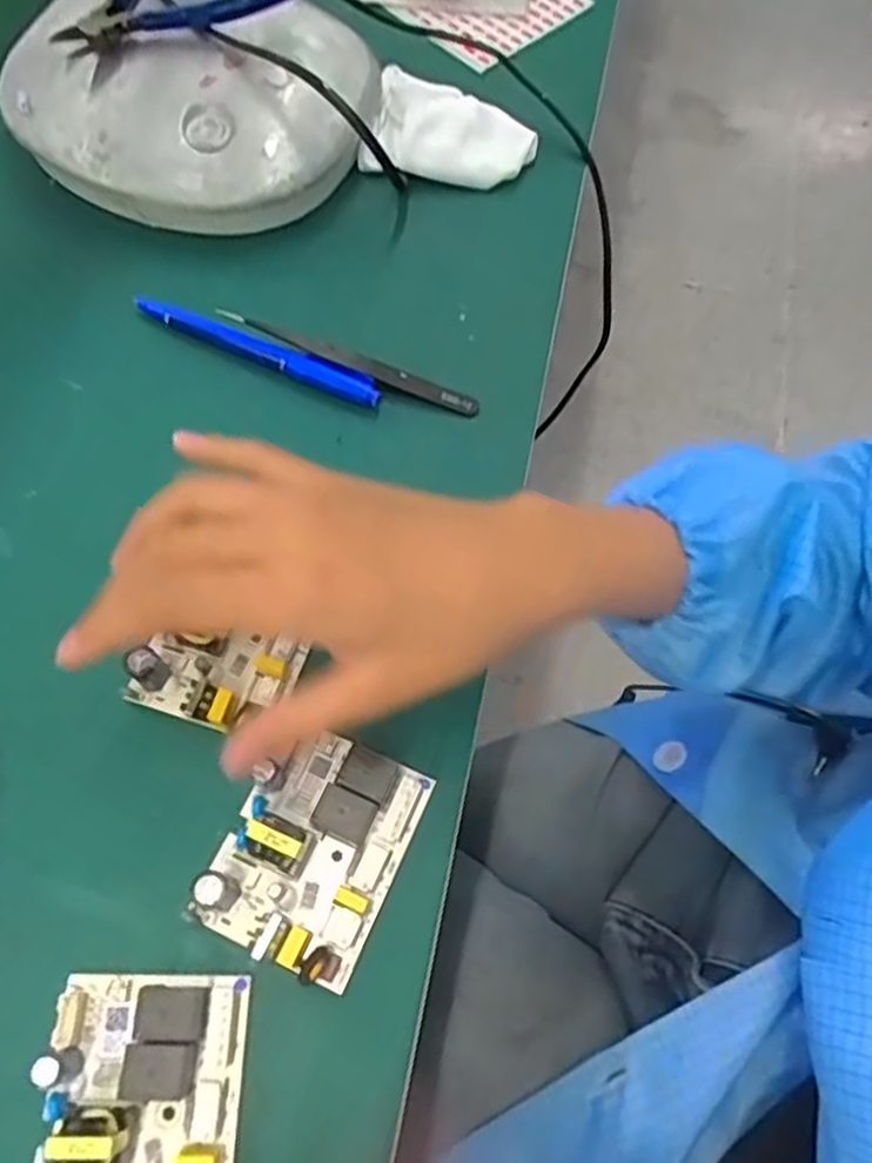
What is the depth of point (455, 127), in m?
0.431
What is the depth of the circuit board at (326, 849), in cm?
28.9
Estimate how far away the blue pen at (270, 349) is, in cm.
38.9
